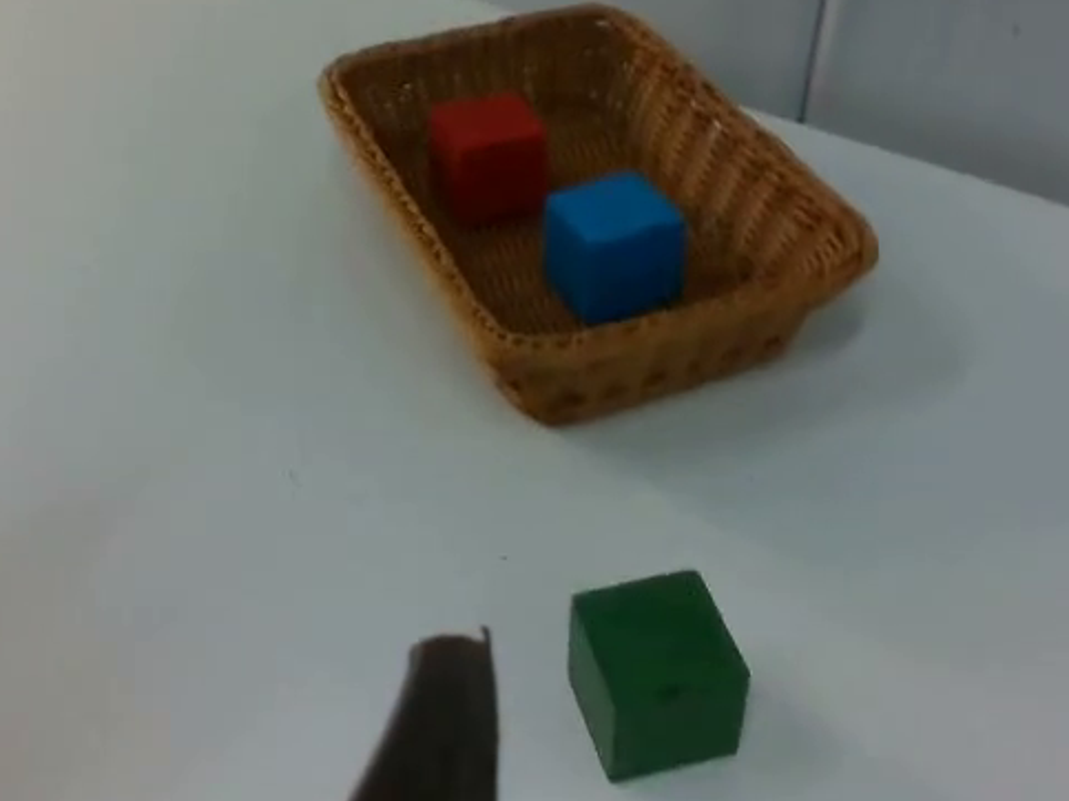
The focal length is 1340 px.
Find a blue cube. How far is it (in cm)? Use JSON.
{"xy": [618, 240], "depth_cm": 62.4}
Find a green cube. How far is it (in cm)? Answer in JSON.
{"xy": [656, 664], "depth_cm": 46.1}
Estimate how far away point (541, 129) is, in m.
0.701
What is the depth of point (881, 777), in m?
0.481
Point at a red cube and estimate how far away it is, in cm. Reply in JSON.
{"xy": [490, 140], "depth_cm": 69.5}
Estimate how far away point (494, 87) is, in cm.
79.1
